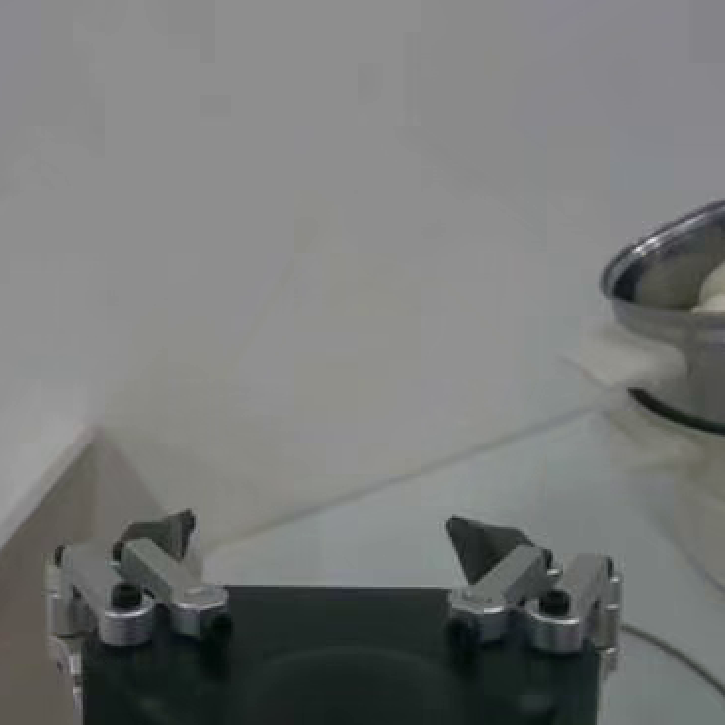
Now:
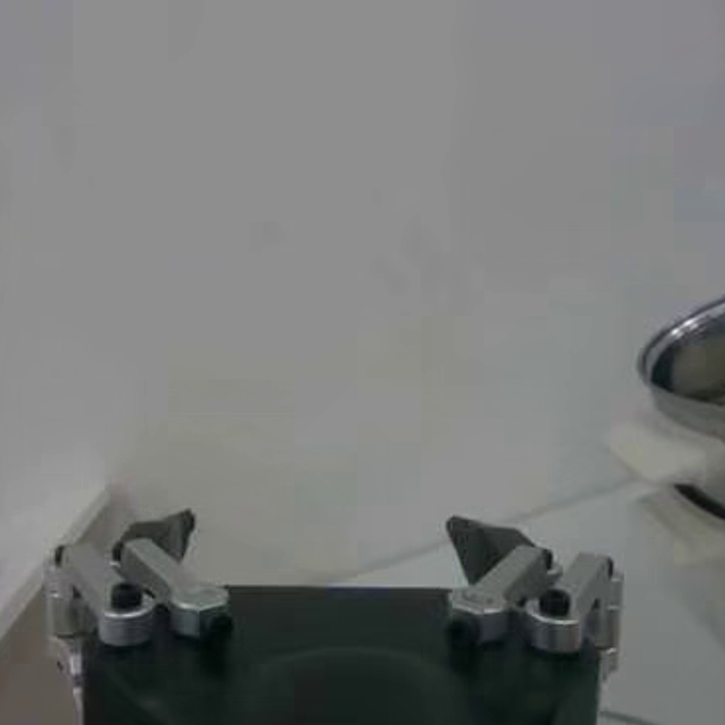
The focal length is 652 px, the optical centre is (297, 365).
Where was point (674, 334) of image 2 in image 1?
[637, 252]
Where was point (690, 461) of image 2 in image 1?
[645, 366]
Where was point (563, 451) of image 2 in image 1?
[536, 378]
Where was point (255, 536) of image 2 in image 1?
[237, 469]
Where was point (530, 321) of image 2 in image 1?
[502, 249]
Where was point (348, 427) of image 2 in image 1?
[325, 360]
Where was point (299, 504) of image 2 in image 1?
[279, 437]
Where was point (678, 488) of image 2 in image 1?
[633, 394]
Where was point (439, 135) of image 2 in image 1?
[410, 61]
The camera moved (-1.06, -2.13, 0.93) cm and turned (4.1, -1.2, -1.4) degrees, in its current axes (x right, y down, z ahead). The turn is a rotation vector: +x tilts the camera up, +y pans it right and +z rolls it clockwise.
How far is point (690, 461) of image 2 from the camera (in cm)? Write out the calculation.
Same point in image 1: (645, 366)
Lens distortion: small
Corrected for the turn = (645, 366) rotated by (-4.1, 1.2, 1.4) degrees = (663, 422)
Disparity in y = 422 - 461 = -39 px
Pixels from centre = 422 - 365 = 57 px
Depth = (focal length * move down - pixels from centre * move ahead) / disparity = (652 * (-2.13) - 57 * 0.93) / (-39) = (-1388.76 - 53.01) / (-39) = -1441.77 / (-39) = 37.0 cm
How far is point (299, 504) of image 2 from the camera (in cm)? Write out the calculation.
Same point in image 1: (279, 437)
Lens distortion: small
Corrected for the turn = (279, 437) rotated by (-4.1, 1.2, 1.4) degrees = (290, 484)
Disparity in y = 484 - 504 = -20 px
Pixels from centre = 484 - 365 = 119 px
Depth = (focal length * move down - pixels from centre * move ahead) / disparity = (652 * (-2.13) - 119 * 0.93) / (-20) = (-1388.76 - 110.67) / (-20) = -1499.43 / (-20) = 75.0 cm
